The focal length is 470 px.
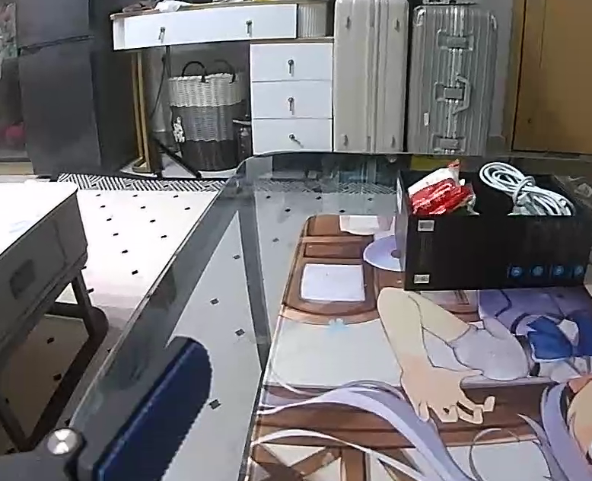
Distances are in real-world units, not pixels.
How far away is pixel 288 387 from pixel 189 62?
2.277 metres

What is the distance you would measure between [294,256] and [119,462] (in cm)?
39.2

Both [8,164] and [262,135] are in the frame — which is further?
[8,164]

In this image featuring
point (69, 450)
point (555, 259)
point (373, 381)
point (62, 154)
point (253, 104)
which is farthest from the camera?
point (62, 154)

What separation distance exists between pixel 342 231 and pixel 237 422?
0.278 meters

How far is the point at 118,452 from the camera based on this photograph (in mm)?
75

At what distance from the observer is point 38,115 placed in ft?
6.615

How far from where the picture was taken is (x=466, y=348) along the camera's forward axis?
32.4 centimetres

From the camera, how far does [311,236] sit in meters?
0.505

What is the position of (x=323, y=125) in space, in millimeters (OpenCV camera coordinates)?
(104, -473, 1888)

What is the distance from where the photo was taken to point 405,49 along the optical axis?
5.463ft

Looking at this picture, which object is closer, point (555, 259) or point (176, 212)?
point (555, 259)

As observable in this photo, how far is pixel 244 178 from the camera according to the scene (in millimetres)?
706

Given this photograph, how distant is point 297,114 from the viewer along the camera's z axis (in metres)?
1.884

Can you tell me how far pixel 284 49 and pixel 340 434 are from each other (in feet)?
5.702

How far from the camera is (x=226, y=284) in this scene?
42.9cm

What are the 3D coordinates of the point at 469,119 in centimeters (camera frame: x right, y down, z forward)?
(68.3, -48.2, 172.6)

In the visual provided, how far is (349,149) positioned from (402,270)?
1539mm

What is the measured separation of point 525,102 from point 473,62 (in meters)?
0.700

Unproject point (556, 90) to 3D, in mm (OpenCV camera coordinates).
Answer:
(1326, -777, 2057)

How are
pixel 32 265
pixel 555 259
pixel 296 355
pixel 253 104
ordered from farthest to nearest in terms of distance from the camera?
pixel 253 104 → pixel 32 265 → pixel 555 259 → pixel 296 355

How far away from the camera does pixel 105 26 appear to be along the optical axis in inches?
73.37

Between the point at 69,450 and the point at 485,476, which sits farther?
the point at 485,476
